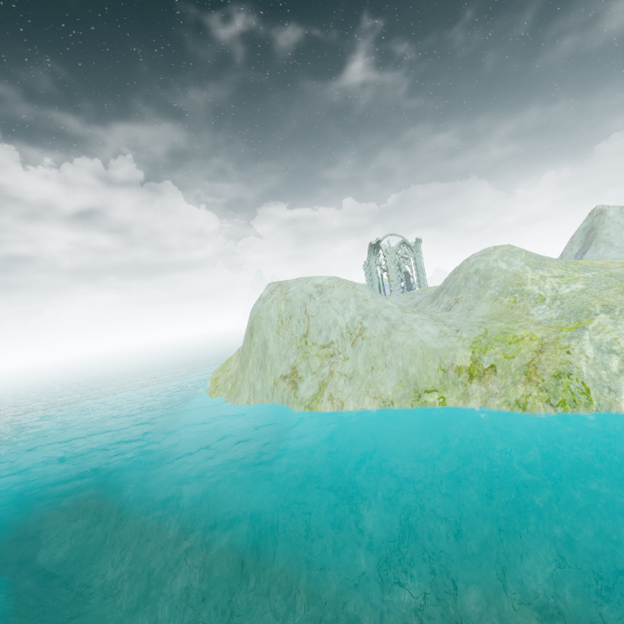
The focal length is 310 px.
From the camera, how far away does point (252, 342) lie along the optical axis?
23781 millimetres

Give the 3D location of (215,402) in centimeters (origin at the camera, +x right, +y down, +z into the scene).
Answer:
(-793, 744, 2575)

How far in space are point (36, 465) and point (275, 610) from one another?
23499 mm

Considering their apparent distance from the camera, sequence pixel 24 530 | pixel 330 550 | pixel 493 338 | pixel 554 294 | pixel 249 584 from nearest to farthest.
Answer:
pixel 330 550 → pixel 249 584 → pixel 493 338 → pixel 554 294 → pixel 24 530

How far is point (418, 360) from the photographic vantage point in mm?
17328

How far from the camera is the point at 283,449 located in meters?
17.1

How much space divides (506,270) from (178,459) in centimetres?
2510

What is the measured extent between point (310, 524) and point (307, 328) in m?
11.8

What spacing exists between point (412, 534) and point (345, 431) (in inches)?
212

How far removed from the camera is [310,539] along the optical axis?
42.0ft

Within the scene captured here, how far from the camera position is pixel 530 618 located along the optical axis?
9398 millimetres

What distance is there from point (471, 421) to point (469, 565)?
17.7 ft

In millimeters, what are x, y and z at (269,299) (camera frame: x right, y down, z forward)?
(-3420, -983, 25156)

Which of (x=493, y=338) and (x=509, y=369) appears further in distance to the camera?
(x=493, y=338)

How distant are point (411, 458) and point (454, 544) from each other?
3.24 m

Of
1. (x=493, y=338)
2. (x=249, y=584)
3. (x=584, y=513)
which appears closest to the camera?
(x=584, y=513)

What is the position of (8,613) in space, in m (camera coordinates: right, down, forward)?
(-12.49, 12.41, 12.83)

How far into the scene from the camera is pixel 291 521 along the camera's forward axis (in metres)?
13.5

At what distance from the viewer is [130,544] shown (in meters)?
17.1

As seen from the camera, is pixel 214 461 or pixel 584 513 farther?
pixel 214 461

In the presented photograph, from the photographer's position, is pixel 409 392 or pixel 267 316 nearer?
pixel 409 392

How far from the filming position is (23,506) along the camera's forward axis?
67.6ft

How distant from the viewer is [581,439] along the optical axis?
38.7ft
